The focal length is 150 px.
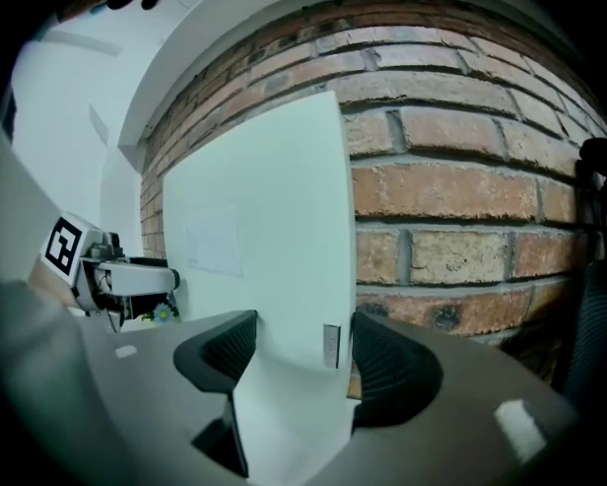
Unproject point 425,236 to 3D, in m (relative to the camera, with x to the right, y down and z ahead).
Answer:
(0.101, -0.005, 0.103)

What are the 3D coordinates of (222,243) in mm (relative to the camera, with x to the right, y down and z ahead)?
(-59, 1, 99)

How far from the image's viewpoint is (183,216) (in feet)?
0.38

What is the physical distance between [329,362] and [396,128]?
0.19 meters

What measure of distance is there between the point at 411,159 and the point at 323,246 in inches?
4.42

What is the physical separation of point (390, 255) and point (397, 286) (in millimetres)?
29

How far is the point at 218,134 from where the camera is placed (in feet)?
0.63

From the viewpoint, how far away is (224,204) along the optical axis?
0.313ft

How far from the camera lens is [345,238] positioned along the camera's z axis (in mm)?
72

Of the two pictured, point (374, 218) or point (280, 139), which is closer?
point (280, 139)

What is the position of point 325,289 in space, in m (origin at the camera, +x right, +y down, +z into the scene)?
(0.012, 0.025, 0.076)

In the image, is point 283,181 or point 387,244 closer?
point 283,181

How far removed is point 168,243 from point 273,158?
0.494 feet

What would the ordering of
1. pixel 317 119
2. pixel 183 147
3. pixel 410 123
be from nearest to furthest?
pixel 317 119 → pixel 410 123 → pixel 183 147

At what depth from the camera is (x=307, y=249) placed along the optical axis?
77 mm

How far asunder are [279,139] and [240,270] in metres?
0.09

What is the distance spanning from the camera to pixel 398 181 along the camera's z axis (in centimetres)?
10.7

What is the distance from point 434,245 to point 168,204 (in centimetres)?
26.2

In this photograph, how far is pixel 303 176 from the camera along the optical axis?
0.242 ft

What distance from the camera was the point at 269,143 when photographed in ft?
0.25

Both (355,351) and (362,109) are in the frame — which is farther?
(362,109)

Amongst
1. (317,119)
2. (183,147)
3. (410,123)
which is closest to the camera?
(317,119)

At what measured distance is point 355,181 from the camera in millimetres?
122
